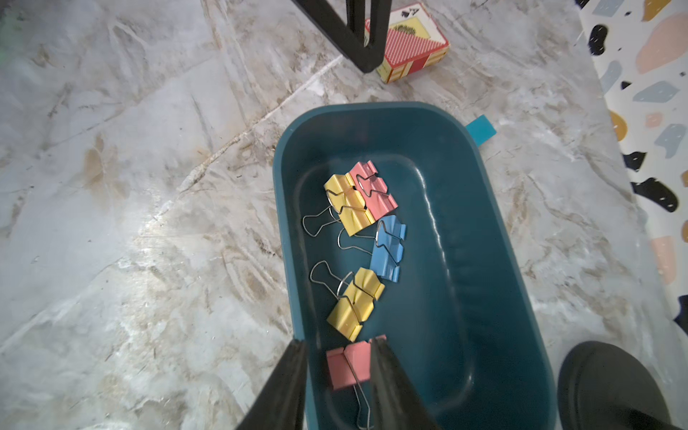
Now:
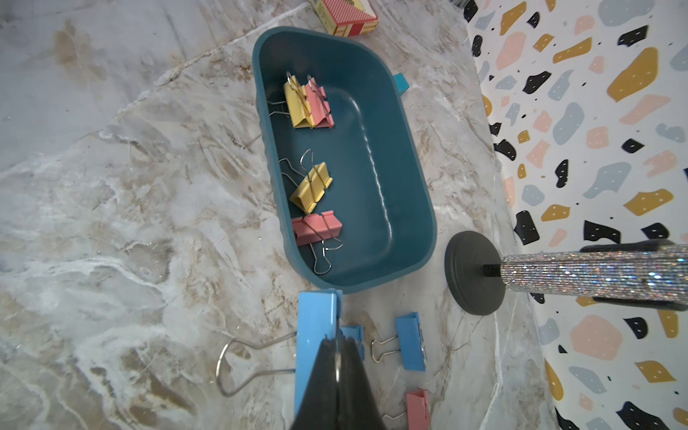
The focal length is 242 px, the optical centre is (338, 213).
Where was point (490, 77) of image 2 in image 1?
[624, 85]
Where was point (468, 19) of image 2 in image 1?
[581, 5]
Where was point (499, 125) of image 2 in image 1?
[641, 155]
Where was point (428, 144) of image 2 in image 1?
[525, 206]
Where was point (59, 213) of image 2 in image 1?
[72, 368]
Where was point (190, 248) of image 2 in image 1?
[206, 401]
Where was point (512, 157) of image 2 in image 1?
[669, 207]
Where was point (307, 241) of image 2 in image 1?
[349, 386]
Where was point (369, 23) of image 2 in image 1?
[437, 52]
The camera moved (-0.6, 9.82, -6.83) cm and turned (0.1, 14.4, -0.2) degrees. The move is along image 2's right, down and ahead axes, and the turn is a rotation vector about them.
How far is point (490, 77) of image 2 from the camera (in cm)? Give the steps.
In image 1: (624, 85)
Lens distortion: small, but non-square pixels can throw off triangulation
Depth ~ 52.5 cm
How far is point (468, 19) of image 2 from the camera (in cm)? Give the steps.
In image 1: (581, 5)
Lens distortion: small, but non-square pixels can throw off triangulation
Depth ~ 58.1 cm
